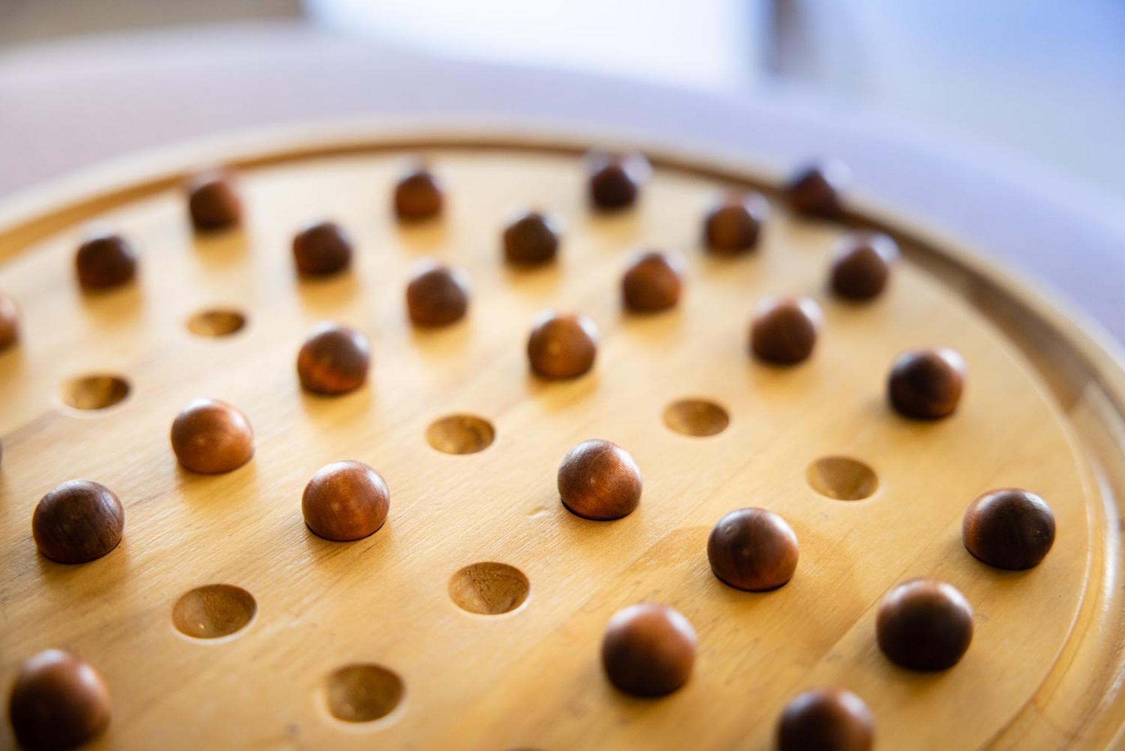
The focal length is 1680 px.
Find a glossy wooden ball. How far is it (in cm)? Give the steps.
Pixel: (923, 625)
Endpoints: (875, 620), (972, 630)
Size in pixels = √((972 - 875)² + (630 - 620)²) = 98 px
Physical size ≈ 1.9 cm
Depth = focal length · physical size / size in pixels = 1680 · 1.9 / 98 = 32.6 cm
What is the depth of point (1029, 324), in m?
0.439
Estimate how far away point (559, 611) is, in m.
0.345
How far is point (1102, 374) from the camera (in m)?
0.407
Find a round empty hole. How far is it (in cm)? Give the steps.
Pixel: (214, 612)
Endpoints: (172, 619), (256, 604)
Size in pixels = √((256 - 172)² + (619 - 604)²) = 85 px
Physical size ≈ 1.8 cm
Depth = focal length · physical size / size in pixels = 1680 · 1.8 / 85 = 35.6 cm
